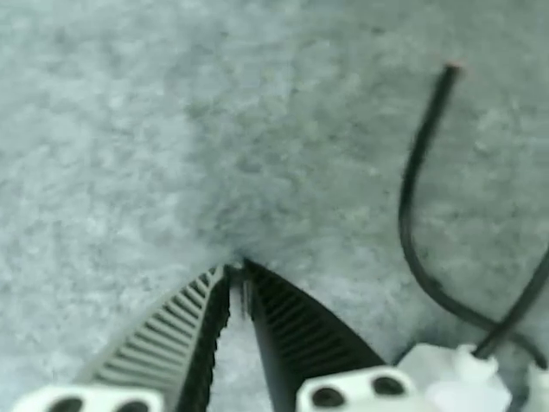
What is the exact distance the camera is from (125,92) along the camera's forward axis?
9.0cm

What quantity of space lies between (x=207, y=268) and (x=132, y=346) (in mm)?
31

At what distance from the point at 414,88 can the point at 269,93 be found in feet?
0.109

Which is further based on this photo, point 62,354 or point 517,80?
point 62,354

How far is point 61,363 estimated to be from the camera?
127 mm

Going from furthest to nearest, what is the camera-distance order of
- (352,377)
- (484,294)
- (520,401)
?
(520,401) → (484,294) → (352,377)

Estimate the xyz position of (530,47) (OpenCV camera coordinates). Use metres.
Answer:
(0.056, -0.035, 0.088)

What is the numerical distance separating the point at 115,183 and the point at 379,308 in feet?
0.276

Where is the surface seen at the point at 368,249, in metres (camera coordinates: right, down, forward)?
(0.026, 0.012, 0.111)

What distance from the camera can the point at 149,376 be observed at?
7.8 centimetres

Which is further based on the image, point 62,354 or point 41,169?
point 62,354

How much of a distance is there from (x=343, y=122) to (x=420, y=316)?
6.6 centimetres

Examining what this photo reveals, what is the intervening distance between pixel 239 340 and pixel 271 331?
3.3cm

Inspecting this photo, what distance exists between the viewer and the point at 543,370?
0.128m

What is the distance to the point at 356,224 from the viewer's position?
107 millimetres

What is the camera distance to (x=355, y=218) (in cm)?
10.7

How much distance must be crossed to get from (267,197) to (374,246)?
34 mm

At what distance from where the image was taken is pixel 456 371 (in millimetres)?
117

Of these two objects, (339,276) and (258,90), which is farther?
(339,276)

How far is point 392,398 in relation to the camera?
7.3 centimetres

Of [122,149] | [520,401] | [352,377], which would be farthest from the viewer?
[520,401]

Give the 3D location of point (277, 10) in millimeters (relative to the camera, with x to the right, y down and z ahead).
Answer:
(1, -42, 84)

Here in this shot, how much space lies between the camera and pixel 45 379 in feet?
0.425
